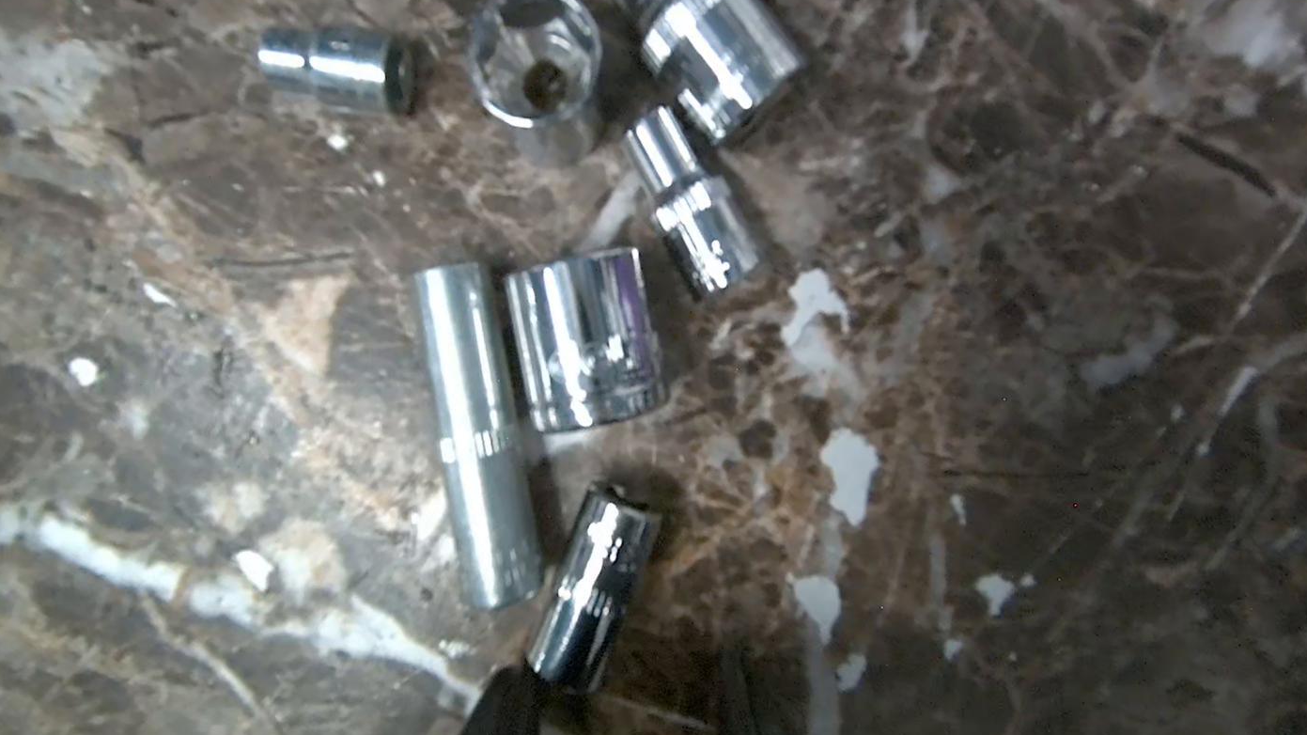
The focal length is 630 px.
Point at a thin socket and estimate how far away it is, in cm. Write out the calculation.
Position in the image: (462, 340)
Opposite edges: (439, 442), (517, 429)
Apparent size = √((517 - 439)² + (442 - 429)²) = 79 px
True size ≈ 1.1 cm
Distance from the camera = focal length · true size / apparent size = 630 · 1.1 / 79 = 8.8 cm
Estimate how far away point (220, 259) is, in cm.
9.8
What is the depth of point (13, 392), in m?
0.099
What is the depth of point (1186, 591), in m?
0.095
